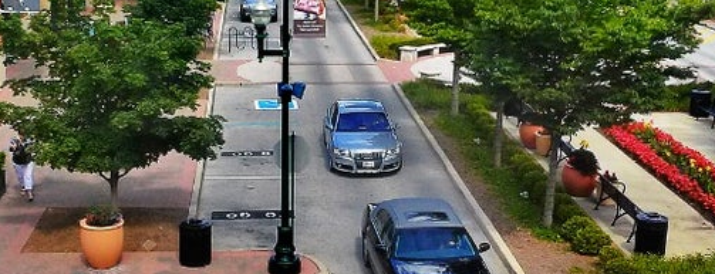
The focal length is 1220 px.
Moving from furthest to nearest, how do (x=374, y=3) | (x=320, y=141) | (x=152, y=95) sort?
(x=374, y=3) → (x=320, y=141) → (x=152, y=95)

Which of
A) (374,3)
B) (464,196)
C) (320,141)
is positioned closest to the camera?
(464,196)

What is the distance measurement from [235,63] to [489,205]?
22.8 m

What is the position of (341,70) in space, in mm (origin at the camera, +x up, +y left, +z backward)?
(2635, 617, -48235)

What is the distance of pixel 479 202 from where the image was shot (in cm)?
2823

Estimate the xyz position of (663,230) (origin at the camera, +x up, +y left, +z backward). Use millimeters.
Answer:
(-1832, -5967, -23818)

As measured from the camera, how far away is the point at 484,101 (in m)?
39.3

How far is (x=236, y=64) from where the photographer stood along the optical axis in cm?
4852

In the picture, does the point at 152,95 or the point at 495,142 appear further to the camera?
the point at 495,142

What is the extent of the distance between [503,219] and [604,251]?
395 centimetres

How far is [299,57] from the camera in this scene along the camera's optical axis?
51.5m

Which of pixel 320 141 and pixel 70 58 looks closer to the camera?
pixel 70 58

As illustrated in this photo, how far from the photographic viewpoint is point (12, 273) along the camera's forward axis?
22.4 metres

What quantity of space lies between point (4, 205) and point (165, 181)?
4070 millimetres

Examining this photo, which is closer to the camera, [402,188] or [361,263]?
[361,263]

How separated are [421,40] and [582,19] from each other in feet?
95.6

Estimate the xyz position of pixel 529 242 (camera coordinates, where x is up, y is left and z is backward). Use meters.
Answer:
(-2.16, -3.53, -25.02)

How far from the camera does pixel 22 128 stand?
23.4 metres

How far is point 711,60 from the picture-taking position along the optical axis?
5325cm

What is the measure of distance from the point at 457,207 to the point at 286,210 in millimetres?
6183

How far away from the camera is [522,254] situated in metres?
24.1

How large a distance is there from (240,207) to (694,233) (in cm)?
997

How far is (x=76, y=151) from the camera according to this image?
23.0 meters
